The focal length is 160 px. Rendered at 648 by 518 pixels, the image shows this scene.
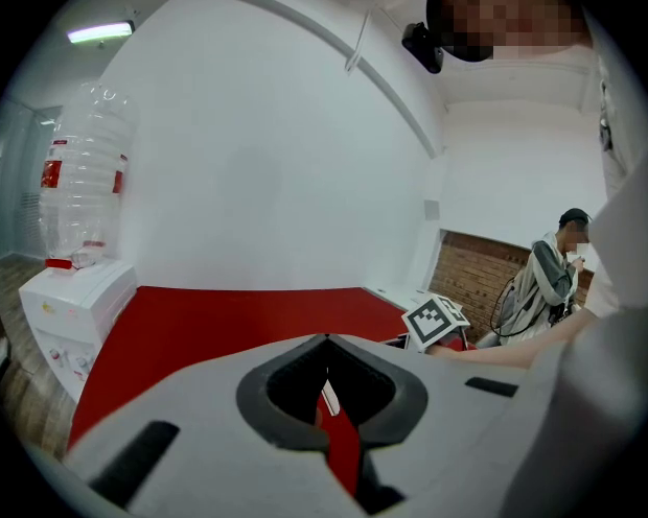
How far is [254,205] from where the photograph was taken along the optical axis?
551mm

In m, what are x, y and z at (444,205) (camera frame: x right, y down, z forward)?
(1.264, -0.565, 1.366)

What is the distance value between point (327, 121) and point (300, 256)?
0.666 metres

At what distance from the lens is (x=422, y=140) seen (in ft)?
3.654

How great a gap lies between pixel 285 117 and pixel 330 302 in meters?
0.841

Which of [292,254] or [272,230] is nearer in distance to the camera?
[272,230]

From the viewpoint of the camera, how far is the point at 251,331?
16.03 inches

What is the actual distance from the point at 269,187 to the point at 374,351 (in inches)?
24.95

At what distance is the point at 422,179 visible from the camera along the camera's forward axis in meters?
1.282

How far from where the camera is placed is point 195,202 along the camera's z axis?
0.428 m

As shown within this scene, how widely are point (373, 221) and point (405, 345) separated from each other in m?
0.872

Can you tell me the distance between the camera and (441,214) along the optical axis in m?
1.392

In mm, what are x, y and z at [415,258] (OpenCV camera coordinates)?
(990, -5, 1567)

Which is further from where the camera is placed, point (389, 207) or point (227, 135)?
point (389, 207)

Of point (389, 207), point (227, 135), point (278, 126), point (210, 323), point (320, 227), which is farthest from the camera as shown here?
point (389, 207)

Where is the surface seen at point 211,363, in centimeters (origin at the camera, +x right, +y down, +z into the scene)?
(-5.7, 5.3, 6.1)

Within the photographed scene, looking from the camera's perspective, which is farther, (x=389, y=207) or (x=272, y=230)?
(x=389, y=207)

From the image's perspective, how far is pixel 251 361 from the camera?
6.9cm

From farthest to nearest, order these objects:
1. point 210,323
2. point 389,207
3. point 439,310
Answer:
point 389,207
point 210,323
point 439,310

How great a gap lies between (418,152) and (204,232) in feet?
5.514

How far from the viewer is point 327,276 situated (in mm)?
870

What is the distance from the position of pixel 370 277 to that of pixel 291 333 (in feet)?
2.673

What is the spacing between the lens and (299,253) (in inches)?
28.52
